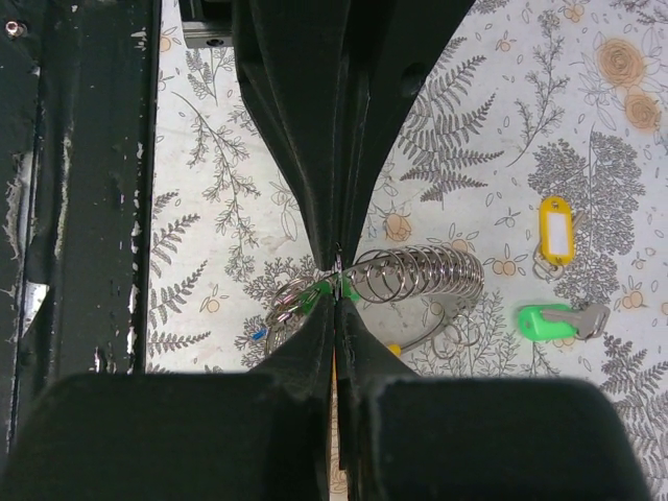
<question>Measured from the green-tagged key at column 537, row 329, is the yellow tag at column 557, row 244 up or down in the camera frame?</question>
<answer>Up</answer>
<question>Is the yellow tag at column 557, row 244 too wide for fingers limited to a 10 mm opening? Answer yes or no.</question>
<answer>Yes</answer>
